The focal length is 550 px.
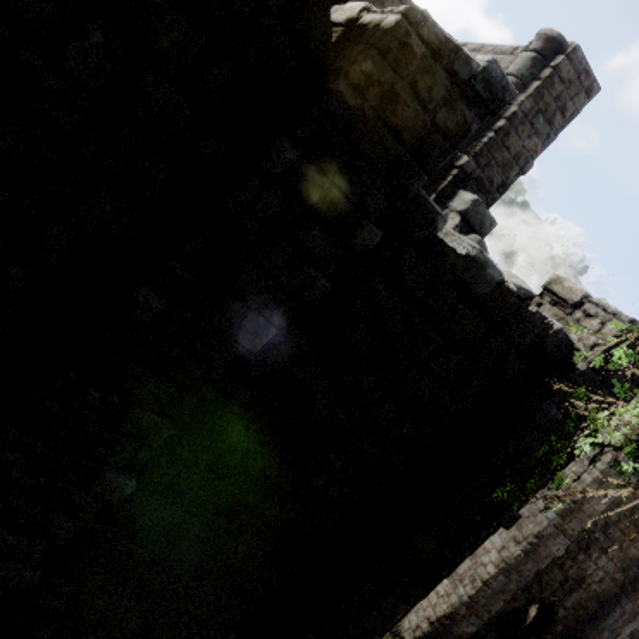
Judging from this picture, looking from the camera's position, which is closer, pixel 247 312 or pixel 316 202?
pixel 316 202

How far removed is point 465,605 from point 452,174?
15332 mm

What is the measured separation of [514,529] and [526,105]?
14.9 meters

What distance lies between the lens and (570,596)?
21.2m

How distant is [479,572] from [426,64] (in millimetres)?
19281

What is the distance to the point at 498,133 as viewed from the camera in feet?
35.0

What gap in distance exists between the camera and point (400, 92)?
4.45 metres

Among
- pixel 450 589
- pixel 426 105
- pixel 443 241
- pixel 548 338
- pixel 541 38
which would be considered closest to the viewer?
pixel 426 105

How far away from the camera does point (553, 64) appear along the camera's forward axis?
1044 cm

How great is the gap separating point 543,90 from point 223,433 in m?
9.10

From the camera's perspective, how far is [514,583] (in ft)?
65.4

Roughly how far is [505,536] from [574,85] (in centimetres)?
1523

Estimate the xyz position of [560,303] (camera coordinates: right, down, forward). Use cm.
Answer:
(334, -25, 783)

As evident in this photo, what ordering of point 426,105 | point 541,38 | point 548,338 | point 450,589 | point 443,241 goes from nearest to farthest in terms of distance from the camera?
point 426,105
point 443,241
point 548,338
point 541,38
point 450,589

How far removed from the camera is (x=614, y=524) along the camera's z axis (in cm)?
2047

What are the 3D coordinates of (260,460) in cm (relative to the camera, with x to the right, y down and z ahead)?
(-68, 156, 648)

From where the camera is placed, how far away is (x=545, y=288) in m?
8.08

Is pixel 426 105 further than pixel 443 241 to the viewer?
No

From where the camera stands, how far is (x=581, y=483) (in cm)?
1929

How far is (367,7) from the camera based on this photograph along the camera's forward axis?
4.65 meters

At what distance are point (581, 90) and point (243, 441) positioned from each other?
32.1 feet

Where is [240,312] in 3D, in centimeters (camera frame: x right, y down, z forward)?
(-72, -8, 496)

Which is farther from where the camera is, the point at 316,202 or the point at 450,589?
the point at 450,589
